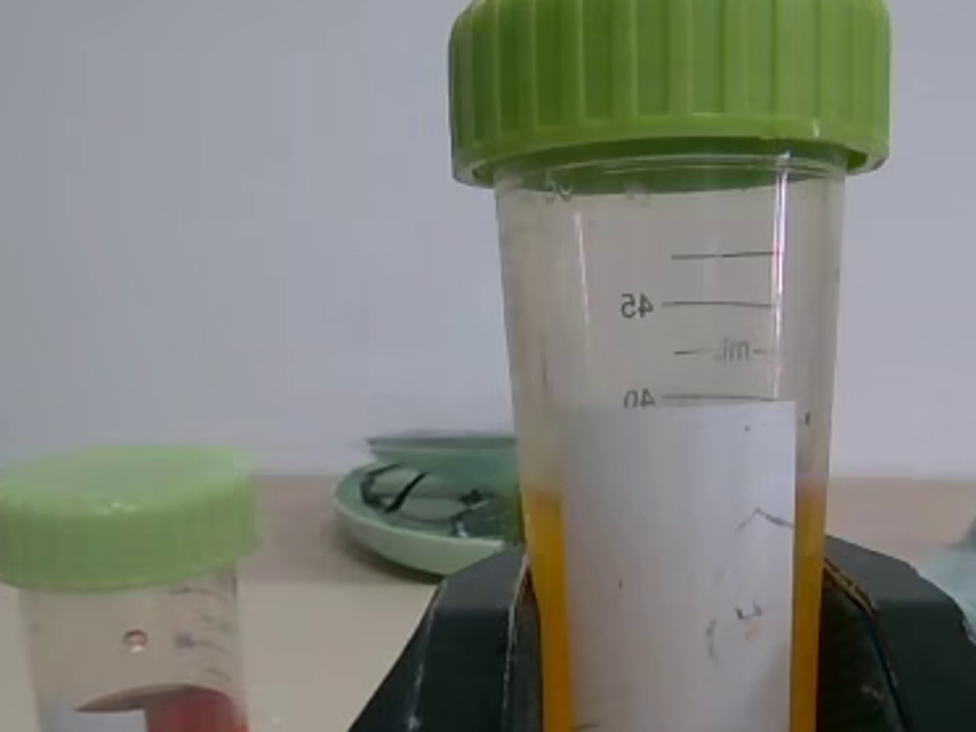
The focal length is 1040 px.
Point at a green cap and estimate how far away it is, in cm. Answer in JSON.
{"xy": [633, 48], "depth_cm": 6.8}
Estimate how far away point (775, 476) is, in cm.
7.8
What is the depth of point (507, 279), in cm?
8.3
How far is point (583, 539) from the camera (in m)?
0.080
